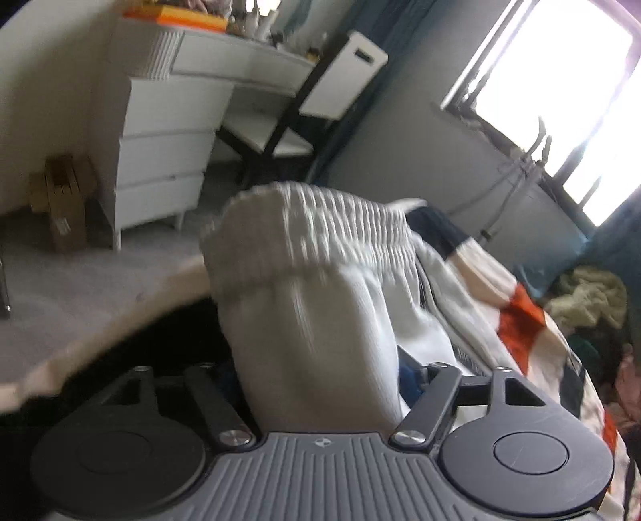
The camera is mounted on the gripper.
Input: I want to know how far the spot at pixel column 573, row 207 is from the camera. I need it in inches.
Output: 48 inches
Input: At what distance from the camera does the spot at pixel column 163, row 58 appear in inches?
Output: 23 inches
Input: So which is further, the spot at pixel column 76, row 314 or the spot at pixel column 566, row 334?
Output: The spot at pixel column 566, row 334
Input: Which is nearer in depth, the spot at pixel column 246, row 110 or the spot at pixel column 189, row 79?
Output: The spot at pixel column 189, row 79
